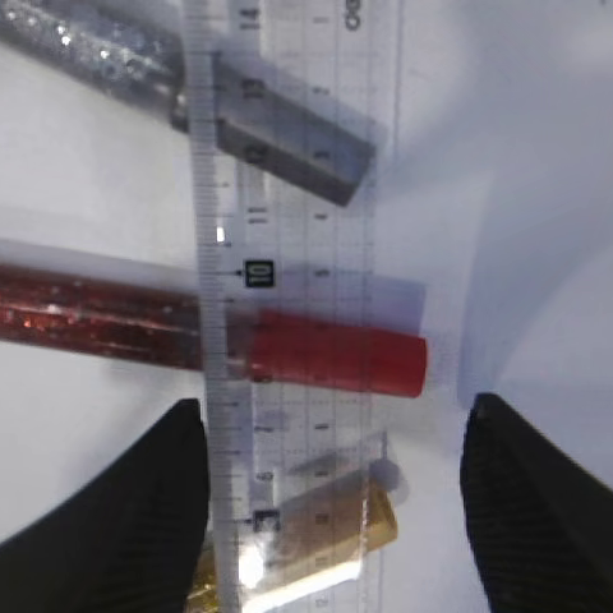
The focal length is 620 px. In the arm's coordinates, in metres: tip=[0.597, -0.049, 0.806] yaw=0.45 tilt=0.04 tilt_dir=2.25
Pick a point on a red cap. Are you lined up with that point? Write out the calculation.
Red cap: at (336, 359)
Where the gripper would land: (332, 414)
Error right in the picture ≈ 0.000 m
Error up in the picture ≈ 0.012 m
Picture right, in the arm's axes = (cos(yaw), sin(yaw)) = (cos(0.45), sin(0.45)) = (0.900, 0.435)
Picture up, in the arm's axes = (-sin(yaw), cos(yaw)) = (-0.435, 0.900)
Move = error right · picture right + error up · picture up = 0.000 · (0.900, 0.435) + 0.012 · (-0.435, 0.900) = (-0.005, 0.011) m
New position = tip + move = (0.597, -0.049) + (-0.005, 0.011) = (0.592, -0.038) m
Distance to move = √((-0.005)² + 0.011²) = 0.012 m
Lined up (within 0.02 m)? 0.012 < 0.02, so yes
